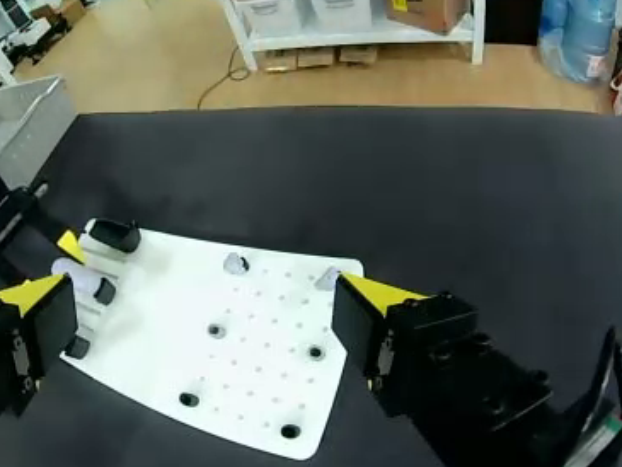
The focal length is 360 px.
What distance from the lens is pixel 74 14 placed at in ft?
9.084

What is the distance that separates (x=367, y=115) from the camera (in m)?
0.371

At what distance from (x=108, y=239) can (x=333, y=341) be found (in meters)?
0.226

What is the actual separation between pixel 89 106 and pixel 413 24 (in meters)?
1.964

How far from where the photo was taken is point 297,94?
153.7 centimetres

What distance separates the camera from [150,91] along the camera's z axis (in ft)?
5.886

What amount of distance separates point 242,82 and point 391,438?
5.718ft

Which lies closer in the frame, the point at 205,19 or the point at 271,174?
the point at 271,174

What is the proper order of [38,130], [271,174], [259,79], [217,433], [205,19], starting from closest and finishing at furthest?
[217,433], [271,174], [38,130], [259,79], [205,19]

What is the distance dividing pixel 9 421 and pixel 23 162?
375 millimetres

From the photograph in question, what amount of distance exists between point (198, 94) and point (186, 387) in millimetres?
1729

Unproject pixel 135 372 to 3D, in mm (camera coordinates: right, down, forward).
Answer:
(-137, 125, 264)

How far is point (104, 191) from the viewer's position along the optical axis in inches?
15.23

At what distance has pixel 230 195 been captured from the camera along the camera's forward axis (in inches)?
13.88

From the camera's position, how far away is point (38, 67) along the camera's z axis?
8.123 ft

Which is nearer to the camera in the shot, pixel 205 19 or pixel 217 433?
pixel 217 433

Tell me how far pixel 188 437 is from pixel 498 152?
0.363 meters

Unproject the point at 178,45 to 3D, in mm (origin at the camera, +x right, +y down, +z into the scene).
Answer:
(-839, -1228, 2008)

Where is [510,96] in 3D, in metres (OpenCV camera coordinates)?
(0.884, -0.501, 1.289)

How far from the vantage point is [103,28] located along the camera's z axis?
2528mm

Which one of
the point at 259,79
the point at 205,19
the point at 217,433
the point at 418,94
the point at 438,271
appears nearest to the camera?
the point at 217,433

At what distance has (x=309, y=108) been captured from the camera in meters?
0.392
